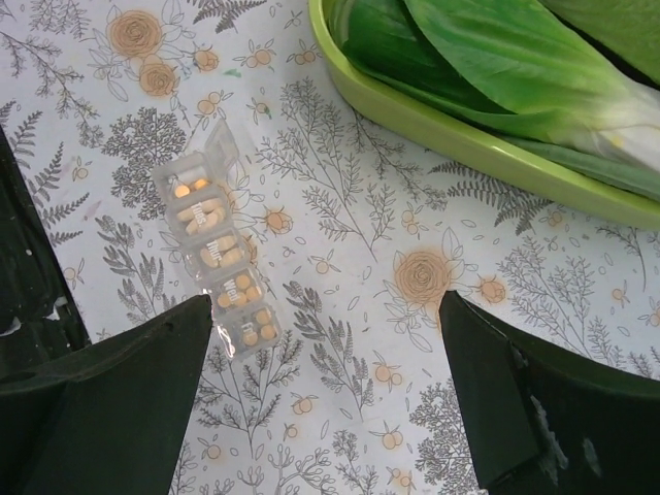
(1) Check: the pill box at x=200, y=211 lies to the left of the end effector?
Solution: yes
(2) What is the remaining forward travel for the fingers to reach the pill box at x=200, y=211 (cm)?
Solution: 11.7 centimetres
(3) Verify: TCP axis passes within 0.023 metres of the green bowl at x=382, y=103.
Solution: no
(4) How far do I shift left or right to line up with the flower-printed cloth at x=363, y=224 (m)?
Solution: right: 0.026 metres
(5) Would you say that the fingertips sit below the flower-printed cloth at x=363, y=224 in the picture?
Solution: yes
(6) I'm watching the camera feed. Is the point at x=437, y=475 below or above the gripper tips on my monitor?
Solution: below
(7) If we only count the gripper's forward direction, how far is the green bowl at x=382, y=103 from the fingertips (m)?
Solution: 0.151 metres
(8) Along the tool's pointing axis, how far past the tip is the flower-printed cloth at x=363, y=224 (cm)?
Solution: 13.3 centimetres
